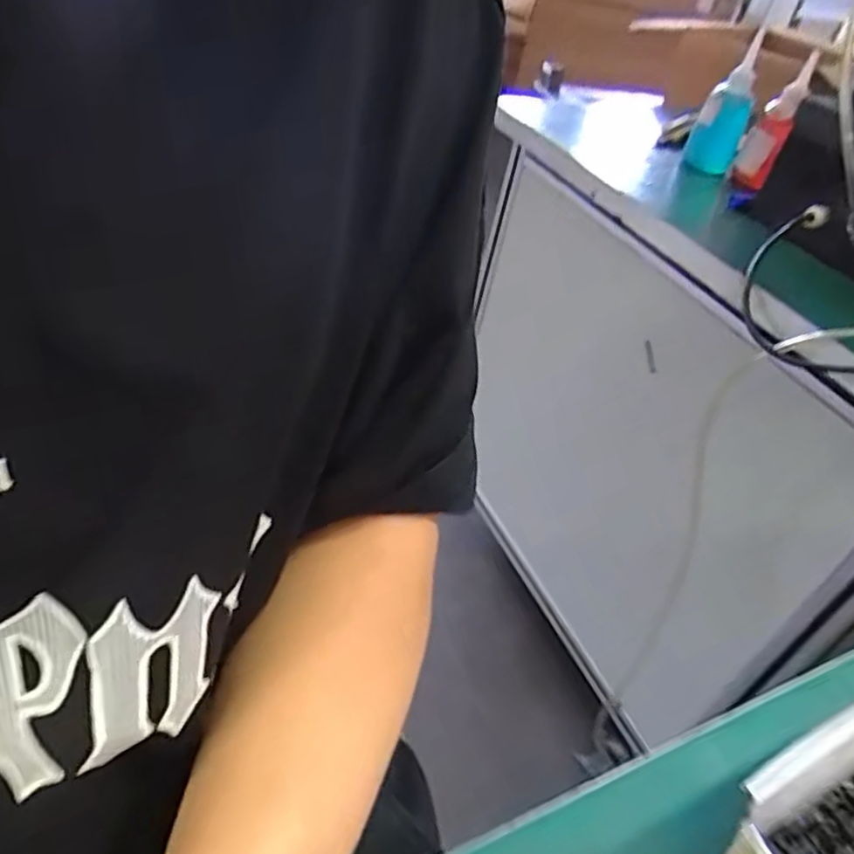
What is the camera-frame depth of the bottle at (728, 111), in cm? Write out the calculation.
Edge pixels: (762, 27), (700, 172)
Physical span across the line of sight ≈ 20.9 cm
Apparent span = √((762 - 700)² + (172 - 27)²) = 158 px
Focal length ≈ 690 px
Depth = focal length · physical span / apparent span = 690 · 20.9 / 158 = 91.3 cm
